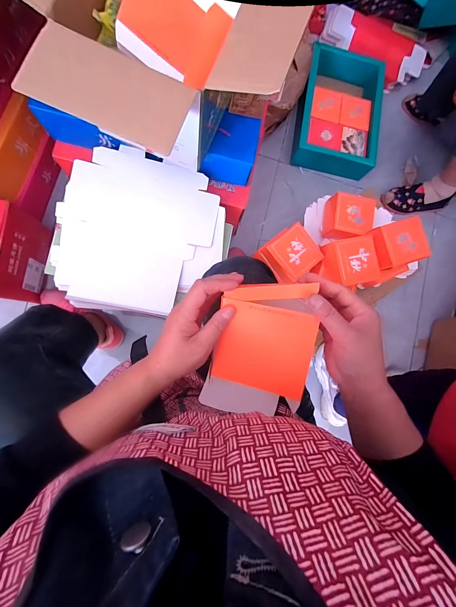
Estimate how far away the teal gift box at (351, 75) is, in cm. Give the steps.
Edges: (354, 53), (325, 173)
Physical size ≈ 40.2 cm
Apparent size = √((354 − 325)² + (173 − 53)²) = 123 px
Focal length ≈ 270 px
Depth = focal length × physical size / apparent size = 270 × 40.2 / 123 = 88.2 cm
